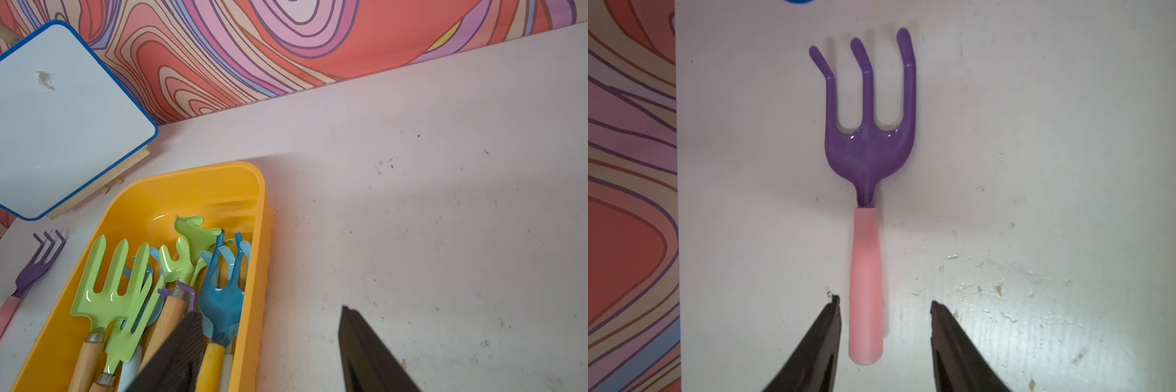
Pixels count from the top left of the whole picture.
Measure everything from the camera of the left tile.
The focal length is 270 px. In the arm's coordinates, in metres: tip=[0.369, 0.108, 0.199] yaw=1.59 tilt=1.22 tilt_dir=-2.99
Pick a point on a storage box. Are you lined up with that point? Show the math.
Storage box: pixel (256, 285)
Spot straight below the gripper: (351, 388)
Offset right in the image ≈ -0.068 m
Offset up in the image ≈ 0.070 m
Image right, in the arm's axes = (cos(yaw), sin(yaw)) = (cos(1.59), sin(1.59)) = (-0.019, 1.000)
Image up, in the arm's axes = (-sin(yaw), cos(yaw)) = (-1.000, -0.019)
Move = offset right · image right + offset up · image up = -0.068 · (-0.019, 1.000) + 0.070 · (-1.000, -0.019) = (-0.069, -0.069) m
Target = tip + move = (0.369, 0.108) + (-0.069, -0.069) = (0.300, 0.039) m
Length of the move = √((-0.069)² + (-0.069)²) = 0.098 m
Lined up (within 0.02 m)? 0.098 ≥ 0.02, so no
